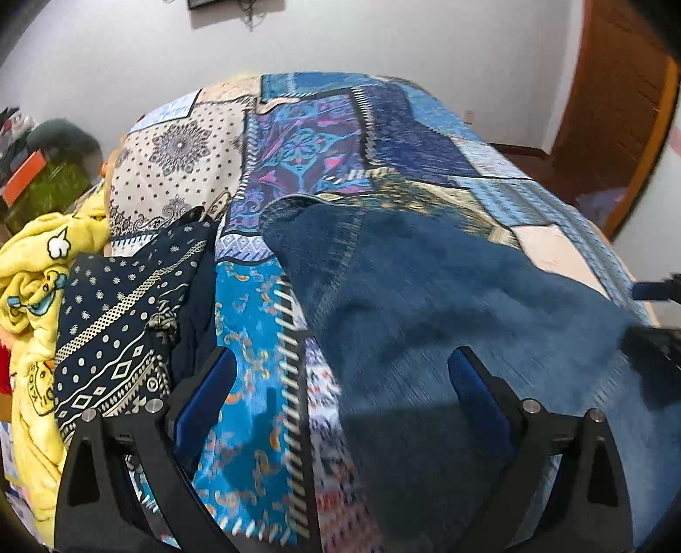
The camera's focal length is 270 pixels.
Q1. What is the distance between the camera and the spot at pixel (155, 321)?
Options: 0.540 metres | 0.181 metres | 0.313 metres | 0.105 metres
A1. 0.181 metres

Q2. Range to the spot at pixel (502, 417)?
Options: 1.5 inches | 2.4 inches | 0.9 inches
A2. 2.4 inches

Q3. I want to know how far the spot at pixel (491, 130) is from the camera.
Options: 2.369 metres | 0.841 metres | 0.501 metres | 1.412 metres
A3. 1.412 metres

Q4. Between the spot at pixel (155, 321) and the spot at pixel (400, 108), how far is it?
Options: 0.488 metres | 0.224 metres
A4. 0.488 metres

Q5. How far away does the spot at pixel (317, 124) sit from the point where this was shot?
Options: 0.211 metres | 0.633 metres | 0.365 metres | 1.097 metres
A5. 0.365 metres

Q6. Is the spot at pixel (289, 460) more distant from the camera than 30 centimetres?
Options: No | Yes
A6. No

